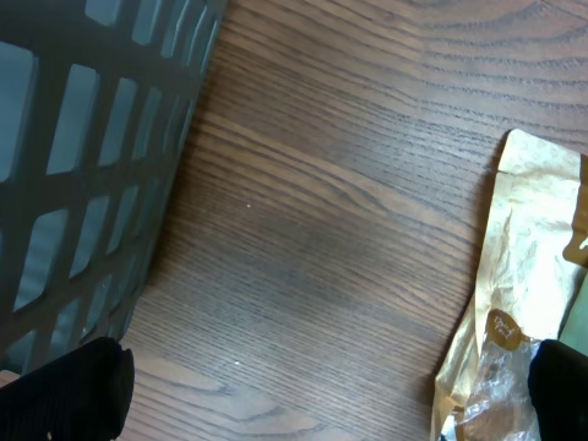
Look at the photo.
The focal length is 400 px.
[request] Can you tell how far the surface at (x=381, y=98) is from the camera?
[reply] about 225 millimeters
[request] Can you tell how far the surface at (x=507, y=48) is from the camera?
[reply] about 213 millimeters
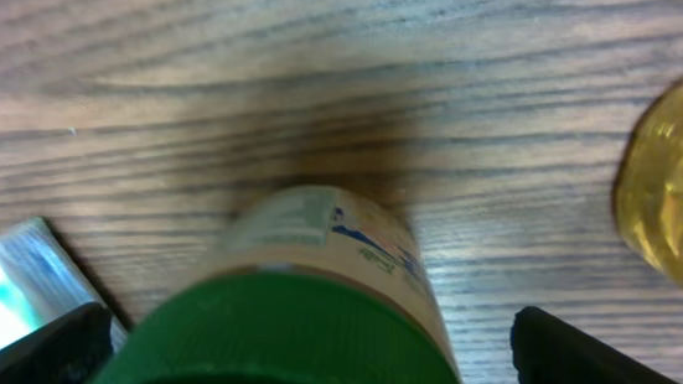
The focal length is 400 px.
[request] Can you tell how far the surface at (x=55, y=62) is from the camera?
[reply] about 120 millimeters
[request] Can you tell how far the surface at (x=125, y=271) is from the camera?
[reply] about 138 millimeters
